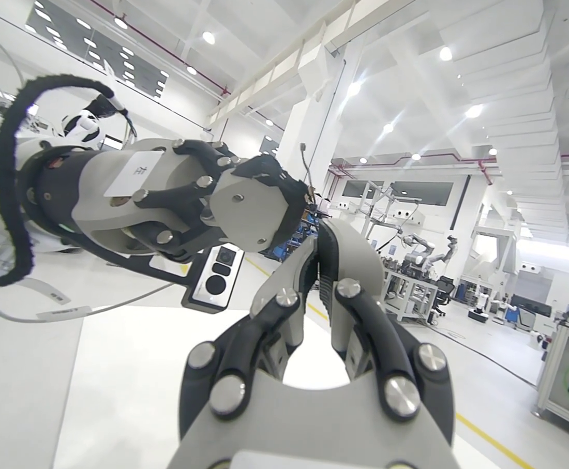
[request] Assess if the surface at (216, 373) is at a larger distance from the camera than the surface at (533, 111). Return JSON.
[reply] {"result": false}
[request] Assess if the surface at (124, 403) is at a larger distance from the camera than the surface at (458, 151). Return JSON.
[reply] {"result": false}
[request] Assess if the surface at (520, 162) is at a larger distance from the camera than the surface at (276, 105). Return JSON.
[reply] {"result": false}
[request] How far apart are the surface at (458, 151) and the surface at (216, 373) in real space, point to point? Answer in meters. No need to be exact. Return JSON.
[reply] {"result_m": 7.0}
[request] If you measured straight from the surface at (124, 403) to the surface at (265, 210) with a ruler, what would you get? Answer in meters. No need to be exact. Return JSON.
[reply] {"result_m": 0.4}
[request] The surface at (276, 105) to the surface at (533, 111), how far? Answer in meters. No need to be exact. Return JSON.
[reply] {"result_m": 5.8}
